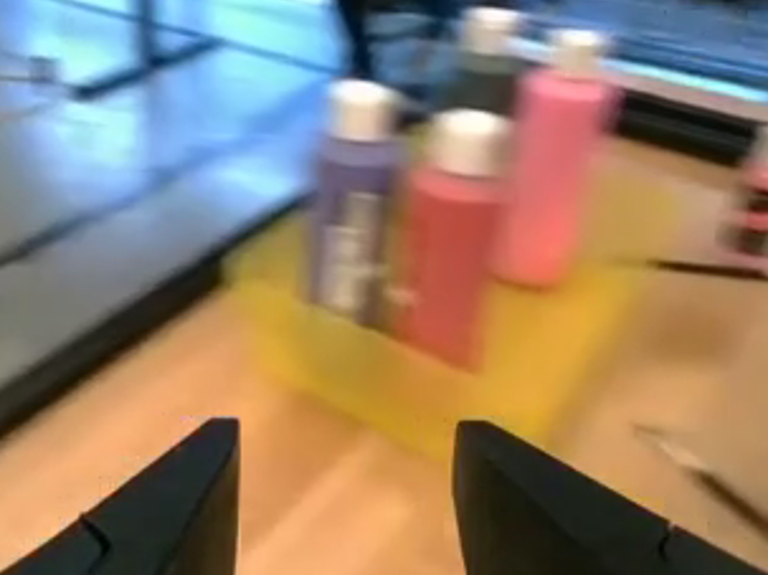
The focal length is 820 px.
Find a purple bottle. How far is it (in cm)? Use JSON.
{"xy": [358, 160], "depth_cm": 40.0}
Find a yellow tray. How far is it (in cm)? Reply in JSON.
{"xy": [389, 383], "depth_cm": 41.5}
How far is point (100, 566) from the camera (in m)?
0.065
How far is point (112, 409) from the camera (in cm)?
45.4
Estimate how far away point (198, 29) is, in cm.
351.7
